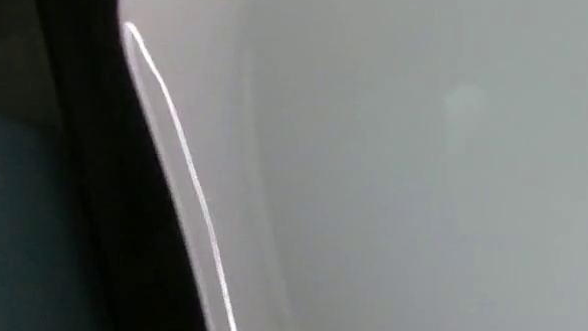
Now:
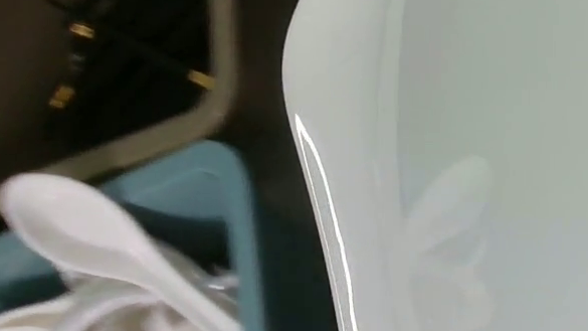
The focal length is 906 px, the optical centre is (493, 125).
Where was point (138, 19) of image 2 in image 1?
out of view
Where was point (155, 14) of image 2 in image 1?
out of view
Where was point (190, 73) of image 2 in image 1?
out of view
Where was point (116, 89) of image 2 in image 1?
out of view
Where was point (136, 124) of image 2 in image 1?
out of view
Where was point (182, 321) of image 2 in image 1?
out of view
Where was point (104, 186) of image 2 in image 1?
out of view
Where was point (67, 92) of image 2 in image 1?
out of view
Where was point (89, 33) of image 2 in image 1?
out of view
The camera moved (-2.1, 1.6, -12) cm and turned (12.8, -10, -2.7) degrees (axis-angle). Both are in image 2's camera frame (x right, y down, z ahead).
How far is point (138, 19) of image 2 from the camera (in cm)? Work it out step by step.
In image 1: out of view, so can't triangulate
Estimated depth ≈ 60.0 cm
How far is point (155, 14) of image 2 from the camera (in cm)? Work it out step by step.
In image 1: out of view, so can't triangulate
Estimated depth ≈ 58.7 cm
